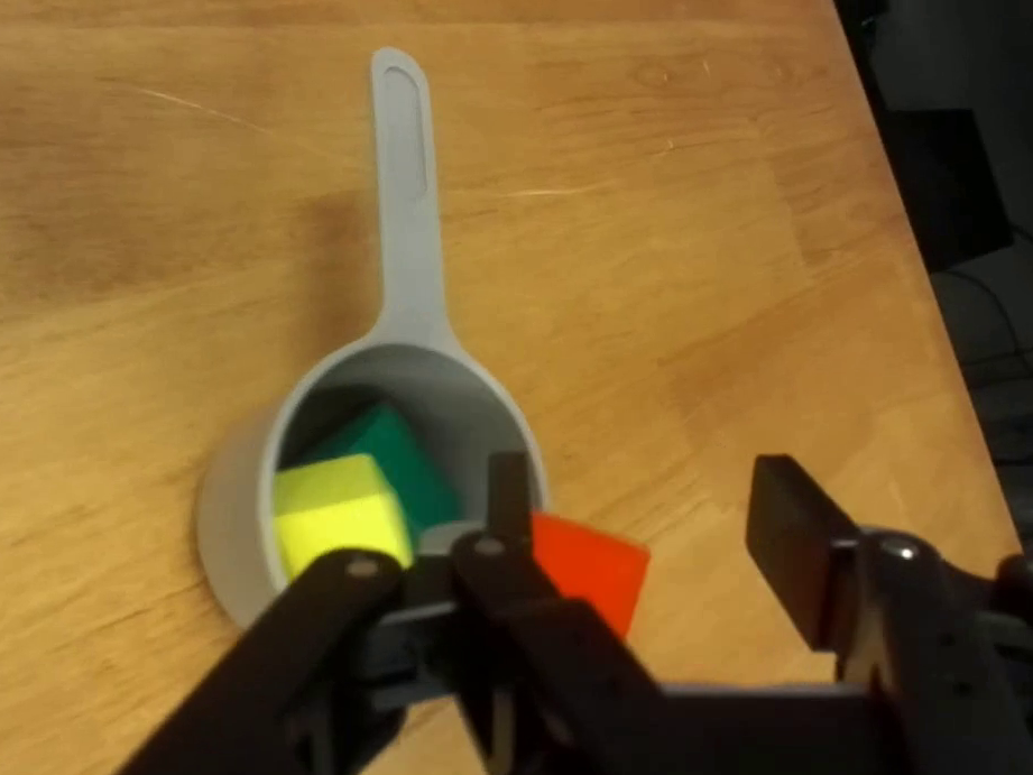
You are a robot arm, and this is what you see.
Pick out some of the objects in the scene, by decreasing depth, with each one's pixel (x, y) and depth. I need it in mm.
- green block: [426, 498]; 234 mm
- gray measuring cup: [412, 359]; 227 mm
- yellow block: [320, 508]; 195 mm

